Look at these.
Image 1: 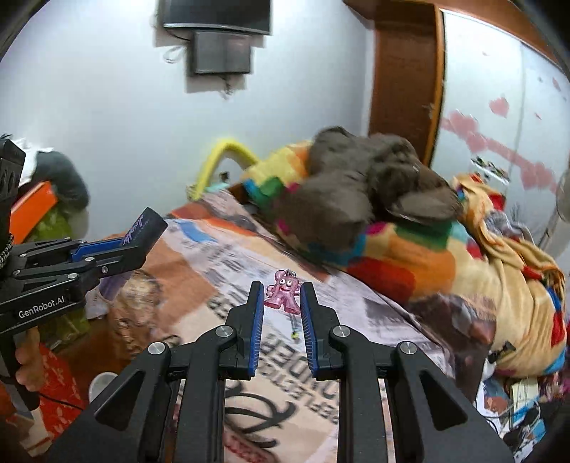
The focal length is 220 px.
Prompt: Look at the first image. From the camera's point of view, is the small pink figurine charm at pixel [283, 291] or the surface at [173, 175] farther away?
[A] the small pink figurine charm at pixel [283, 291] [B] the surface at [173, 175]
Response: B

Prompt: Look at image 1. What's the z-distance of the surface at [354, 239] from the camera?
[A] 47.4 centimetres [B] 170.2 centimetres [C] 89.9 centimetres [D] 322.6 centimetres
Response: A

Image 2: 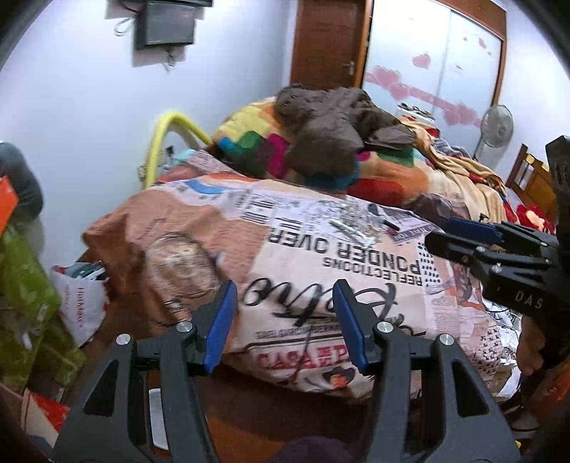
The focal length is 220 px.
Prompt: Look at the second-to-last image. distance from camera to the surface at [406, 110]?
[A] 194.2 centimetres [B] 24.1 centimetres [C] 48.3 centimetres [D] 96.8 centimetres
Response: A

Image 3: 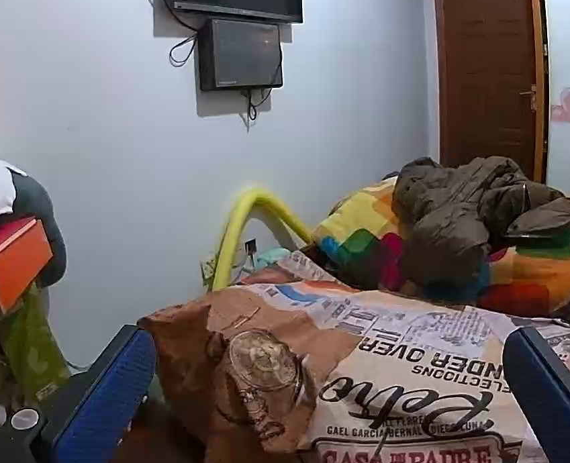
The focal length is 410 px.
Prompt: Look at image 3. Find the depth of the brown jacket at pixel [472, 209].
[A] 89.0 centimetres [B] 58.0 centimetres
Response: A

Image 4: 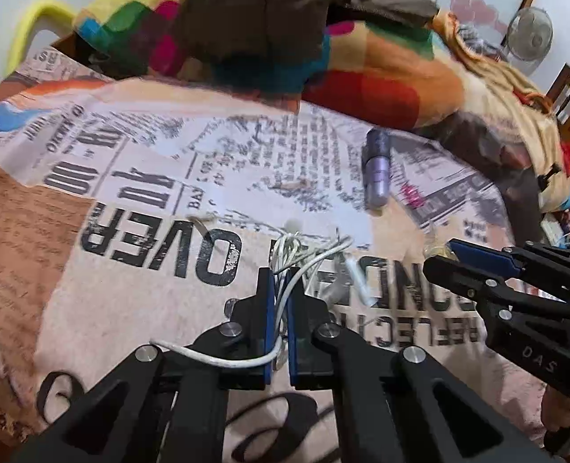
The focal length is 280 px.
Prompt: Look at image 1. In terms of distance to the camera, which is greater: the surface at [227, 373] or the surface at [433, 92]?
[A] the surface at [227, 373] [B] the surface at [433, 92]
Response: B

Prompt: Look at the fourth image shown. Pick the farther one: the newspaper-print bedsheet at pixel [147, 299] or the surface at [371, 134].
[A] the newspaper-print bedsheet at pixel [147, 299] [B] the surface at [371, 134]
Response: B

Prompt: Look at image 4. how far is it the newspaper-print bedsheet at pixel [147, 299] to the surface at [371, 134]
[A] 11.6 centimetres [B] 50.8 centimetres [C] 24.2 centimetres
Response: C

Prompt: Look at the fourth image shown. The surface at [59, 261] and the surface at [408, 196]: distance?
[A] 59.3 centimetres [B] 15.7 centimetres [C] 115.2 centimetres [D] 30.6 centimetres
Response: D

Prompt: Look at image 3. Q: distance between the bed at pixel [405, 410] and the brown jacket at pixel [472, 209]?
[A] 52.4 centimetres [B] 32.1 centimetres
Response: A

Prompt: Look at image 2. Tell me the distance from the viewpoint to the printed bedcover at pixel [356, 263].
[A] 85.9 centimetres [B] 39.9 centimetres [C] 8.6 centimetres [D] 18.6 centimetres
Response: B

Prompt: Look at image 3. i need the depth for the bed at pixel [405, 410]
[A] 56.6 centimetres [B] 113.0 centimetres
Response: A

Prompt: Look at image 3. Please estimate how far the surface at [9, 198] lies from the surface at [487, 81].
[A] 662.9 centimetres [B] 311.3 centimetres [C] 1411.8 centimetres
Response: B

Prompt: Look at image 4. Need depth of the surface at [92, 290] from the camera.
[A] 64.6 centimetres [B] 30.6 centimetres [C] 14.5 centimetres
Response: C

